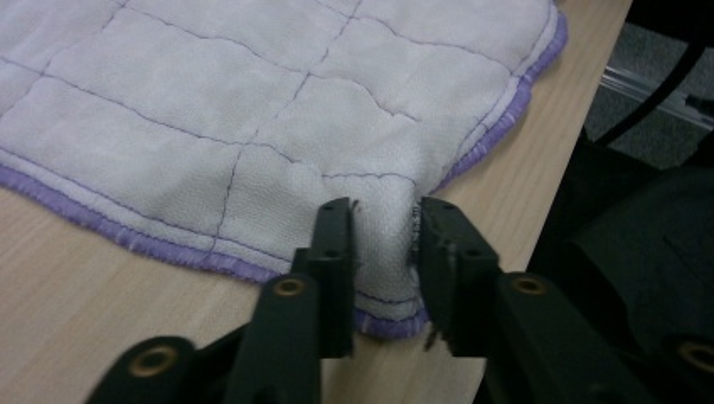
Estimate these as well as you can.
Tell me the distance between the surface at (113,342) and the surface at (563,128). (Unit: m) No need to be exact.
0.17 meters
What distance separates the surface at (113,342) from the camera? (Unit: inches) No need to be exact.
4 inches
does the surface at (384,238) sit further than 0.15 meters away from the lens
Nope
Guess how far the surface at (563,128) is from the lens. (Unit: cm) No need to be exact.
15 centimeters
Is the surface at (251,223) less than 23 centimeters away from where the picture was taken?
Yep
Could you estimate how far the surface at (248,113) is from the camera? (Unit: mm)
140 millimeters
